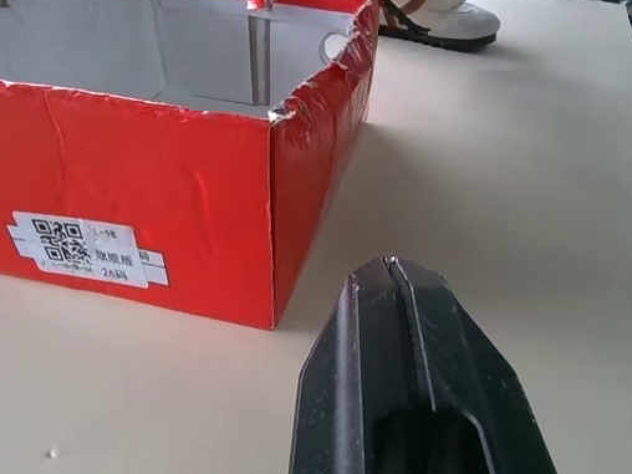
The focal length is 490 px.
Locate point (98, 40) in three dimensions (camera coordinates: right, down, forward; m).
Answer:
(-0.121, -0.110, 0.283)

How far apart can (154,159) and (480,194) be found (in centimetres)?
18.4

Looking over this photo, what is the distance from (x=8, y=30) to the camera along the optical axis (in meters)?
0.23

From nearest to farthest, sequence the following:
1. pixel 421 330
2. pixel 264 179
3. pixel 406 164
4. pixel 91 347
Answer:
pixel 421 330 → pixel 264 179 → pixel 91 347 → pixel 406 164

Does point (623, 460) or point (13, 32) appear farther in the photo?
point (13, 32)

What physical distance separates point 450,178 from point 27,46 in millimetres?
226

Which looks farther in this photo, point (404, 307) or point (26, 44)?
point (26, 44)

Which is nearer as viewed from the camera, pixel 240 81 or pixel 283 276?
pixel 283 276

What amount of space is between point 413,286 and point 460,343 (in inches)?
0.53

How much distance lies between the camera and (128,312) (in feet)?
0.64

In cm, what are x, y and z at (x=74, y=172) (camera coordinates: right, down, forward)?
(-8.0, -2.1, 16.6)

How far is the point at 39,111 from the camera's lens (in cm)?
15.7

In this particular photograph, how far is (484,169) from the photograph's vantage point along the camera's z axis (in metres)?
0.29

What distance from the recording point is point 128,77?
31.3 centimetres

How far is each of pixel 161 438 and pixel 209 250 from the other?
0.06 meters

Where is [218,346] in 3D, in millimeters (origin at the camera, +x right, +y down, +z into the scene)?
(-36, 41, 183)

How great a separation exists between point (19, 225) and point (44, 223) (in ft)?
0.04

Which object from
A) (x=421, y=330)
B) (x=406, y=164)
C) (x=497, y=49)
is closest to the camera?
(x=421, y=330)

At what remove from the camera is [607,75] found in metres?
0.44

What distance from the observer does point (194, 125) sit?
14.5cm

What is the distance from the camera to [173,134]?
0.15 meters

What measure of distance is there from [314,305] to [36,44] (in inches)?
7.25

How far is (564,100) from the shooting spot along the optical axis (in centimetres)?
38.9
